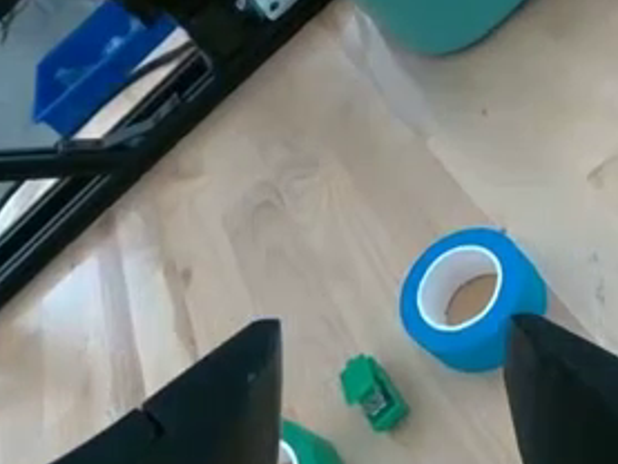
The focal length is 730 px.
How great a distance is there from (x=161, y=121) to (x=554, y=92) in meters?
0.34

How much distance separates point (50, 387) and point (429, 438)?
32.7cm

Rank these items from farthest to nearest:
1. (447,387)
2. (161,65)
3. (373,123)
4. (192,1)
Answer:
(161,65)
(192,1)
(373,123)
(447,387)

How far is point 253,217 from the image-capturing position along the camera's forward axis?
0.49 m

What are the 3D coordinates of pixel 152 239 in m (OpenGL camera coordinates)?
(-0.120, -0.006, -0.562)

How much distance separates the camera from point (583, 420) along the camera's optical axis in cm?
8.0

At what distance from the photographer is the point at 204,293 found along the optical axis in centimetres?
48.4

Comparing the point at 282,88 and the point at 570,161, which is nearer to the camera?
the point at 570,161

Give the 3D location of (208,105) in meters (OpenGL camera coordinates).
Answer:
(-0.084, 0.106, -0.608)

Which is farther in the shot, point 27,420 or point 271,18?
point 271,18

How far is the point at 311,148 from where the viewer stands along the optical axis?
1.624 ft

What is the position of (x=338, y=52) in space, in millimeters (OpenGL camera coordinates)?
(22, 134, -538)

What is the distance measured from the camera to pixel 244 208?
50.7cm

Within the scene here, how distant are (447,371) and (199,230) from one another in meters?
0.25

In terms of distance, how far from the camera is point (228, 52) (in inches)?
23.39

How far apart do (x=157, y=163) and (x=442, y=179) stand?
0.30 m

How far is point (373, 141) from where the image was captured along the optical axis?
0.46m

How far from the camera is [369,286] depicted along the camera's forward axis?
39.6cm

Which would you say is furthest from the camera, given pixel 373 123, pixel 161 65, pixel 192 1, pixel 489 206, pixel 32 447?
pixel 161 65

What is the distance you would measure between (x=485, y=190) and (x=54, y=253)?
0.42 meters

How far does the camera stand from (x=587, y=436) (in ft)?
0.26

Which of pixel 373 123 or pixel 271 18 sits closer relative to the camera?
pixel 373 123
